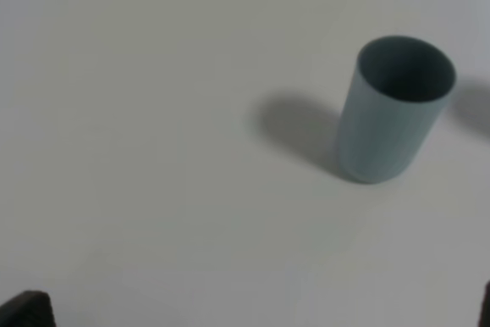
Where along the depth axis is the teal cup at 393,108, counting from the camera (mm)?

320 mm

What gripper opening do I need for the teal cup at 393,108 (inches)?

2 in

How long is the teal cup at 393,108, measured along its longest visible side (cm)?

10 cm

